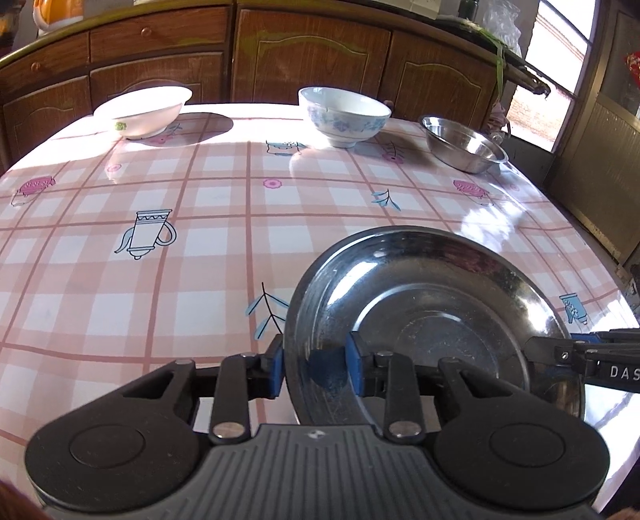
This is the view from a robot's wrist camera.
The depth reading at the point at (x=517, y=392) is 6.7 centimeters.
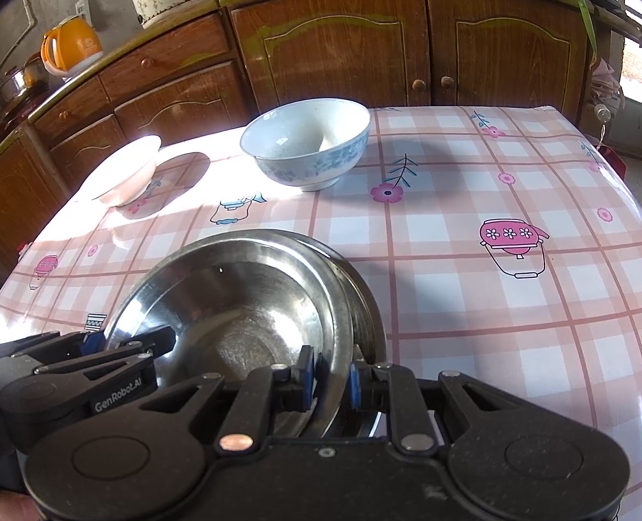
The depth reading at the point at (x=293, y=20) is 45.6 centimeters.
